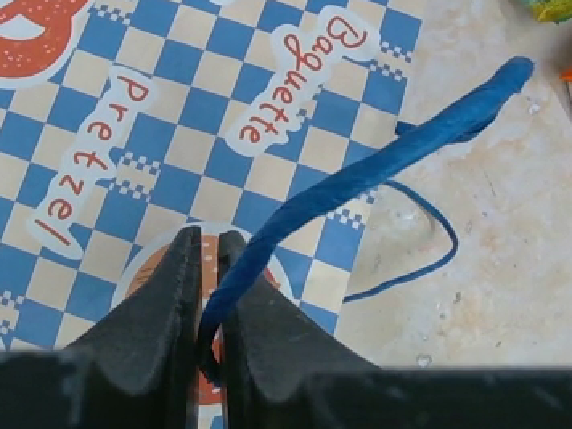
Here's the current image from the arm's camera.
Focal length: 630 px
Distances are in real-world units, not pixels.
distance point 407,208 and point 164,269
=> 29.2 centimetres
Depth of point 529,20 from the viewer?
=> 40.7 centimetres
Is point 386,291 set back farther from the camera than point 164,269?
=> yes
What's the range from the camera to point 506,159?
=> 40.4 centimetres
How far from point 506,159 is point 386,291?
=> 11.1 centimetres
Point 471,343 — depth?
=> 39.9 centimetres
